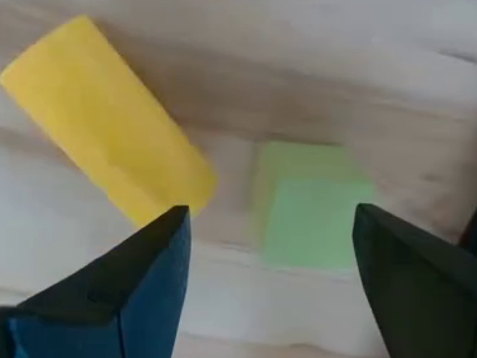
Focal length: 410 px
[request] To push the yellow arch block at (70, 80) off the nearer of the photo's left and right edges, which side of it do I poke, left or right?
Options: right | left
[reply] right
[request] Once the image is turned upside down by a half-turn rotation, is the yellow arch block at (70, 80) on the right or left of the green cube at (312, 184)?
Options: right | left
[reply] right
[request] If y counts upward from the bottom of the image, does min(y of the yellow arch block at (70, 80), y of the green cube at (312, 184)) equal the y of the yellow arch block at (70, 80)?
Options: no | yes
[reply] no
[request] Which has less clearance from the photo's bottom edge, the green cube at (312, 184) or the yellow arch block at (70, 80)?
Options: the yellow arch block | the green cube
[reply] the green cube
